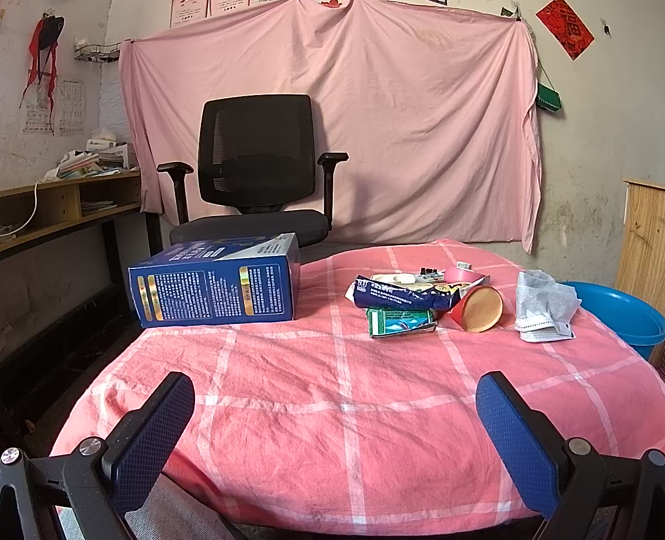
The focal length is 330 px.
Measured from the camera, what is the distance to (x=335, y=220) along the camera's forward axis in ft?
4.59

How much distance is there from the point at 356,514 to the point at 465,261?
461 mm

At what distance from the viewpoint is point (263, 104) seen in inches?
48.05

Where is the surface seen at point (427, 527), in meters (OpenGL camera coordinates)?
(0.068, -0.182, -0.176)

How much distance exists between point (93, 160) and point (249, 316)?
4.020 feet

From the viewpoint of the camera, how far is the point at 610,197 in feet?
4.48

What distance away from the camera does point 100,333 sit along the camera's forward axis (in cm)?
134.0

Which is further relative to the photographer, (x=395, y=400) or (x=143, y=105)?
(x=143, y=105)

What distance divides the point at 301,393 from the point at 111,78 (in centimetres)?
184.8

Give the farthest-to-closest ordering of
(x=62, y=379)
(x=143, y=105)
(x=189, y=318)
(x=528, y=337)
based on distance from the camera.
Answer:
(x=143, y=105)
(x=62, y=379)
(x=189, y=318)
(x=528, y=337)

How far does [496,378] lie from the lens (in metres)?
0.10

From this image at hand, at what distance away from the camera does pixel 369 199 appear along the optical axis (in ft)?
4.53

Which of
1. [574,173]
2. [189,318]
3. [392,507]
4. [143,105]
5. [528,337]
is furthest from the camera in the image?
[574,173]

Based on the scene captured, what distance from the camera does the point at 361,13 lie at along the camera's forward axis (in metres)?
1.15

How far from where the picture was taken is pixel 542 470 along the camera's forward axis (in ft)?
0.18

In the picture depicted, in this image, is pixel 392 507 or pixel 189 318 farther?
pixel 189 318

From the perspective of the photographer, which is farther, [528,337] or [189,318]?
[189,318]

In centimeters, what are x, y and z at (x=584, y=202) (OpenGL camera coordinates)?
(135.8, 37.6, -138.8)

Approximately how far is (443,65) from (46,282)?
6.440ft

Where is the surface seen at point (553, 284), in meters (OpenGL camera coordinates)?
(0.239, -0.014, -0.302)

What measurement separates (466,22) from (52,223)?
1.88 meters

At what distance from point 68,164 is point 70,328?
730 mm

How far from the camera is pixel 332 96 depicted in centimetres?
126.8
